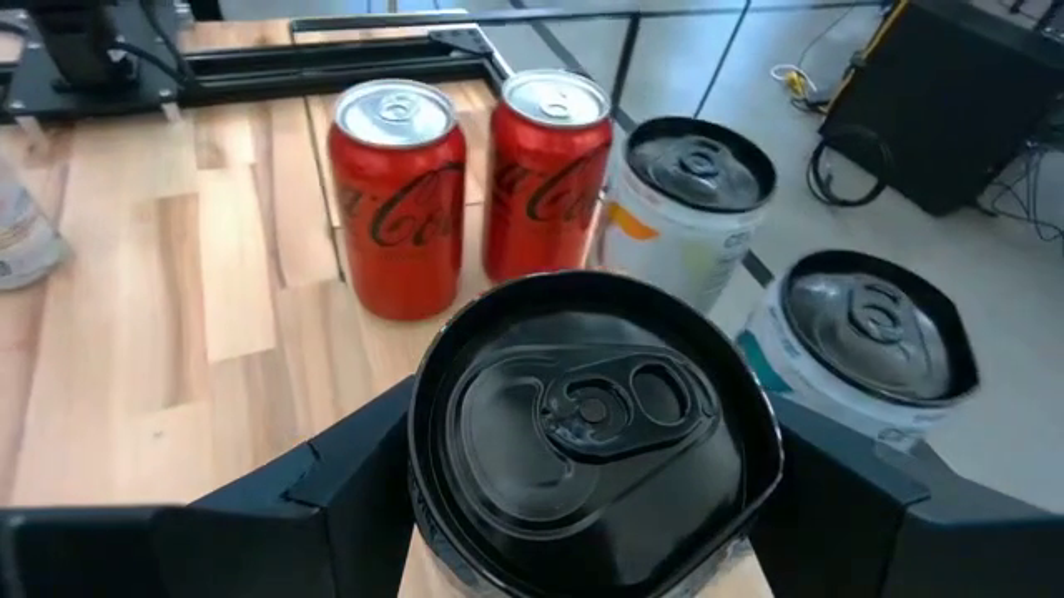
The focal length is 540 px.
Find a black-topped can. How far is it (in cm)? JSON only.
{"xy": [596, 454], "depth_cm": 8.1}
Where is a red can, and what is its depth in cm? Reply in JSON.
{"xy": [396, 140], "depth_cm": 23.1}
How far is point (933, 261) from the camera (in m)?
1.813
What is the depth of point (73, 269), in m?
0.372
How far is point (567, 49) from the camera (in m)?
2.529
